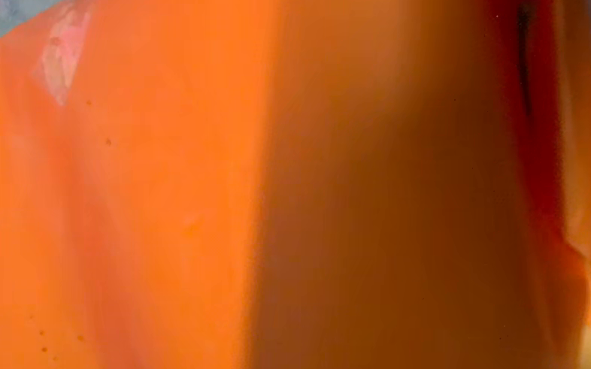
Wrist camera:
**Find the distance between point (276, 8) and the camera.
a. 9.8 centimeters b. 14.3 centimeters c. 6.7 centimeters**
c

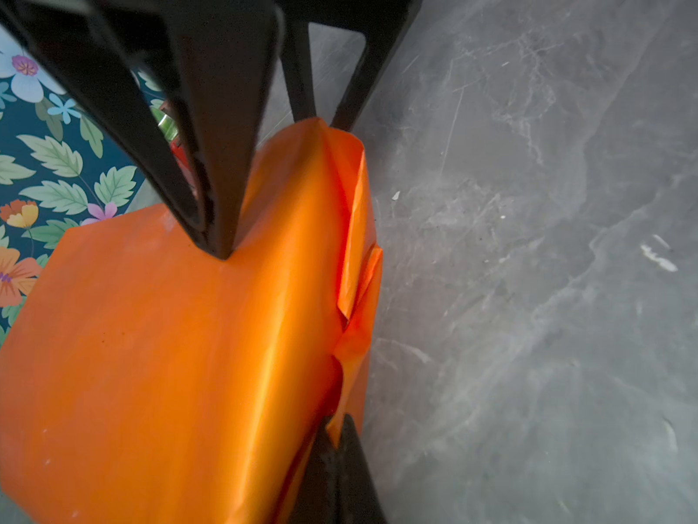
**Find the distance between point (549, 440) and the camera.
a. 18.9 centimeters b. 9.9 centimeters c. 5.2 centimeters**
b

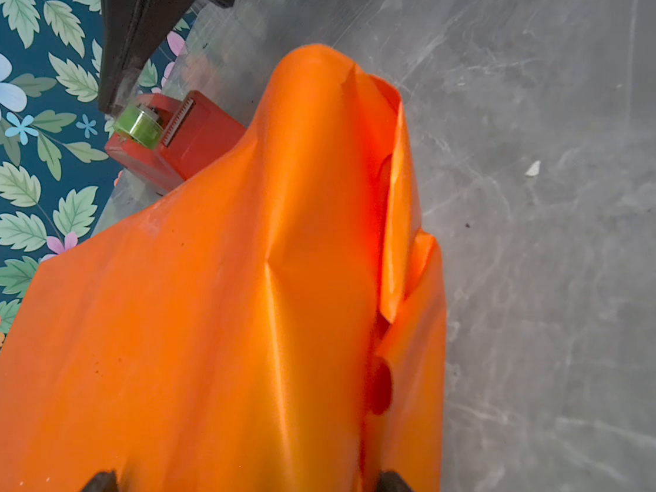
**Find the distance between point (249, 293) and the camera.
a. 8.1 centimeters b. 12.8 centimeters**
a

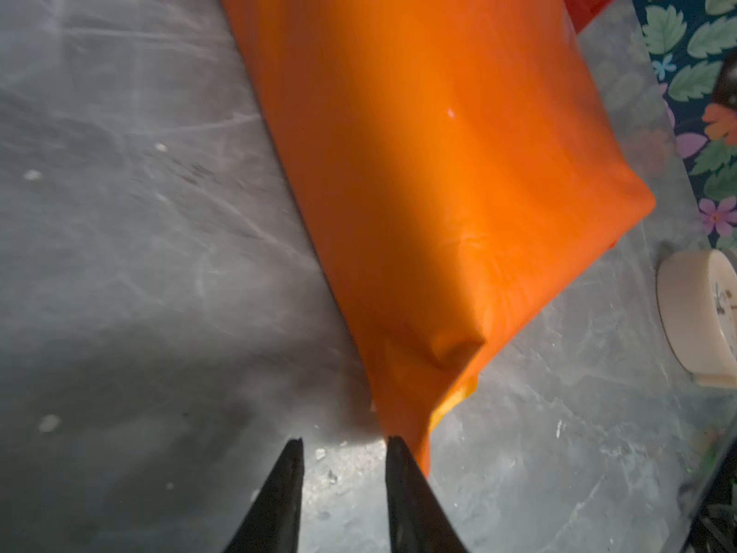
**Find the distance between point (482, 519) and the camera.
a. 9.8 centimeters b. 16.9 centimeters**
b

